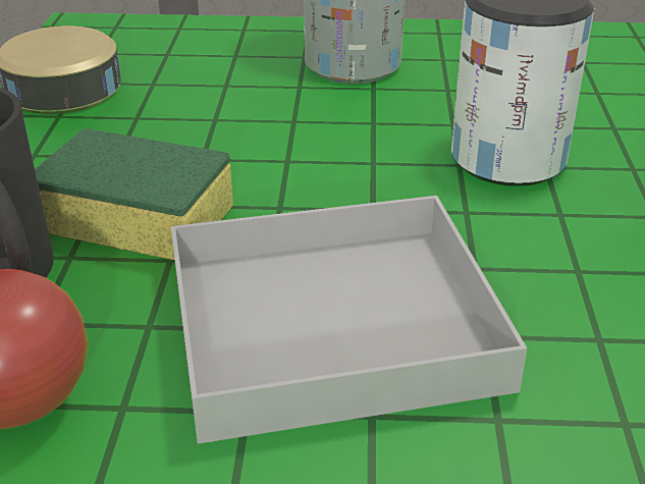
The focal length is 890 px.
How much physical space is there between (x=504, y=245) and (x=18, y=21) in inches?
93.37

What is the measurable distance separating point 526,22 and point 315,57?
0.709 ft

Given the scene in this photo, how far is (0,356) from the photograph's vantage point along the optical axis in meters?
0.35

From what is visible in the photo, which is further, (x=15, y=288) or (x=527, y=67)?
(x=527, y=67)

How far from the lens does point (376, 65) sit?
2.164 feet

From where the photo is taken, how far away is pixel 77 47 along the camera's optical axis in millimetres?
640

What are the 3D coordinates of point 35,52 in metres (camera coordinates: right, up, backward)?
(-0.204, 0.135, -0.632)

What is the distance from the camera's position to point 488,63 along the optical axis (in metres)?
0.51

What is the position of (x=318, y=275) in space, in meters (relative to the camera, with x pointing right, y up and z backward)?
(-0.002, -0.018, -0.471)

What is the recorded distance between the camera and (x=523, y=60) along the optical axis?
1.633 feet

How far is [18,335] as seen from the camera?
354mm

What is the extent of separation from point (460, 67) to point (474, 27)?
0.04 meters

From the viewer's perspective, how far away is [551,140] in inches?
20.89

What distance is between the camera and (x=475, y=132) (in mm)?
538

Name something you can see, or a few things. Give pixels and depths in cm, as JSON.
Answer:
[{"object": "can", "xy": [520, 78], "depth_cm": 50.4}, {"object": "sponge", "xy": [131, 190], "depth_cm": 47.7}]

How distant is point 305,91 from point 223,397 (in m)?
0.34

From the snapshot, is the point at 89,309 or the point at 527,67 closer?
the point at 89,309
